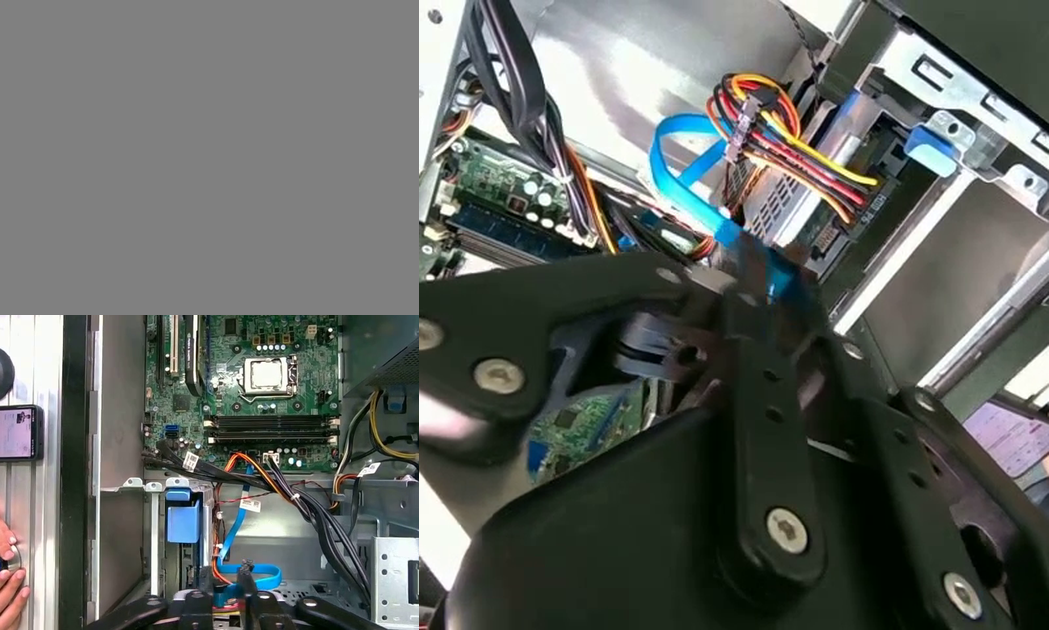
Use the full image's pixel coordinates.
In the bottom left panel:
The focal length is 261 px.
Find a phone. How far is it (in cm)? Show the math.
Position in the image: (20, 432)
Endpoints: (21, 405), (21, 460)
Span in pixels = 460 - 405 = 55 px
True span ≈ 7.8 cm
Distance from the camera = focal length · true span / span in pixels = 261 · 7.8 / 55 = 37.0 cm
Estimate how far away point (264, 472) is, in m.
0.272
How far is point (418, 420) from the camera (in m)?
0.314
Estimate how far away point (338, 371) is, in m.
0.319
